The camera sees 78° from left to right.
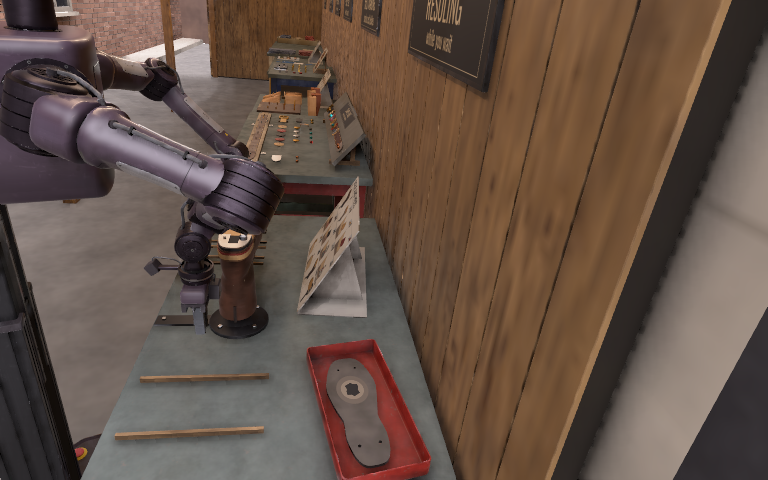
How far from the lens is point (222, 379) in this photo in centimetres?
104.2

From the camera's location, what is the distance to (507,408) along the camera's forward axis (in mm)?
699

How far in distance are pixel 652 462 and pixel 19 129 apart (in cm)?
85.8

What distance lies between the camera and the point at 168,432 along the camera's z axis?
0.895 meters

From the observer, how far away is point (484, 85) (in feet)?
2.600

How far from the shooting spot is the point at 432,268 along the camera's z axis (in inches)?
43.71

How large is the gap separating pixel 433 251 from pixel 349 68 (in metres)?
2.500

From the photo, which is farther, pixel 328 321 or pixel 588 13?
pixel 328 321

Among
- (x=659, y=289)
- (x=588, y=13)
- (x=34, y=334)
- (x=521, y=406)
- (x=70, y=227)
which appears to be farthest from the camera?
(x=70, y=227)

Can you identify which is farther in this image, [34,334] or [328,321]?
[328,321]

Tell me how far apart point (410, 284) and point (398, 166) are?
416mm

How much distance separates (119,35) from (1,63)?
10.725 m

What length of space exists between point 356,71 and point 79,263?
200.2 cm

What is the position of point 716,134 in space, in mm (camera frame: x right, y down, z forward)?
(285, -90, 404)

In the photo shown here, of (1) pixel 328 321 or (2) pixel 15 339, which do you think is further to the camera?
(1) pixel 328 321

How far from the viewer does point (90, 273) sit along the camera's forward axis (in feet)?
8.912

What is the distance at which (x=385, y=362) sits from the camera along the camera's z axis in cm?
109.0

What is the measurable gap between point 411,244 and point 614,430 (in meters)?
0.835

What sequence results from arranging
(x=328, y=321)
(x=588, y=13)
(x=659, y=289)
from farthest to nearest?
(x=328, y=321), (x=588, y=13), (x=659, y=289)

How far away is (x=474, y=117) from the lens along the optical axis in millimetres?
860

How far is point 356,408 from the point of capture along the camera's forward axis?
99.5 centimetres

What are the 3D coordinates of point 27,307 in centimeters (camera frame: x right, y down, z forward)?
(-74.0, 14.0, 97.9)

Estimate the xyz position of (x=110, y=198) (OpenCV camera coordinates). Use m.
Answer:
(-2.124, -0.322, 3.666)
